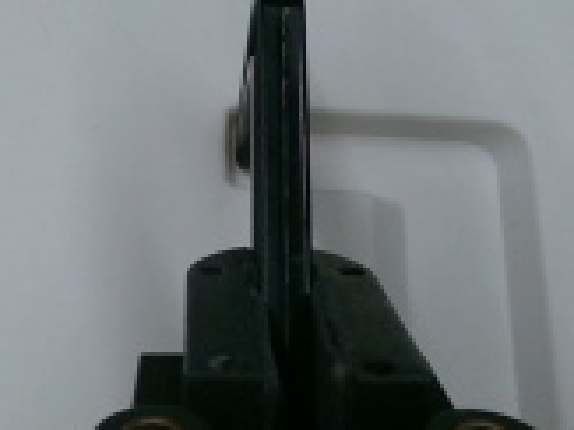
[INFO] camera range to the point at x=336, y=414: 8 cm
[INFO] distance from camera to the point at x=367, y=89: 15 cm
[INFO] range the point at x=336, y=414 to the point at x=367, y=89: 9 cm
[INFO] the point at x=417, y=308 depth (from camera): 14 cm
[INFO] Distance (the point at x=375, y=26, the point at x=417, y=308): 6 cm
